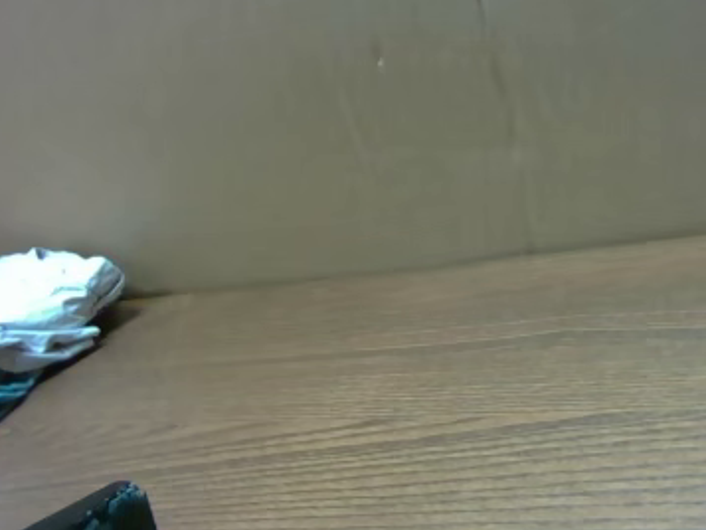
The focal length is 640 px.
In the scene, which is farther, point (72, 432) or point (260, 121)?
point (260, 121)

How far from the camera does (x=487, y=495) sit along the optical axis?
1.150ft

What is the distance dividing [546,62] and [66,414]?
0.526 m

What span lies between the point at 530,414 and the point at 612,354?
0.266ft

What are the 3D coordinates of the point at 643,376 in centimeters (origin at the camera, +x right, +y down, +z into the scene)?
(19.2, 7.4, 39.8)

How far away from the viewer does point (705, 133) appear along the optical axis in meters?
0.513

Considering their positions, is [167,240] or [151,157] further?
[167,240]

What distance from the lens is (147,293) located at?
855 mm

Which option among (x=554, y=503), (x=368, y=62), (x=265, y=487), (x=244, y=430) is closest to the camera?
(x=554, y=503)

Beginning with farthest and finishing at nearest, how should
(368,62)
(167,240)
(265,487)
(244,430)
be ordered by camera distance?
(167,240), (368,62), (244,430), (265,487)

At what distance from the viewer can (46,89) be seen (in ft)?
2.402

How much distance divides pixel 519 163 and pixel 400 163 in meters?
0.115

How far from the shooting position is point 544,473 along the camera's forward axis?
13.83 inches

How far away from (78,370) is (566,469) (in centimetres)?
53.3

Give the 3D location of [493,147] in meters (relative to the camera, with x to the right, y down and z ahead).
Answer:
(0.131, -0.109, 0.586)

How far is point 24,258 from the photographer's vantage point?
83.6cm

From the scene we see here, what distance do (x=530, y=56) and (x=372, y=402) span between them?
315 millimetres

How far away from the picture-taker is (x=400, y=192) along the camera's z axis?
644 mm

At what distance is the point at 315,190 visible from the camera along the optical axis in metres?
0.677

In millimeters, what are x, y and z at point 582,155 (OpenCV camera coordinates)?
(208, -100, 560)

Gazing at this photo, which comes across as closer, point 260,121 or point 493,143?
point 493,143

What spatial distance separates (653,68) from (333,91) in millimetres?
286

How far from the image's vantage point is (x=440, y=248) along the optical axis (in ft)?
2.170
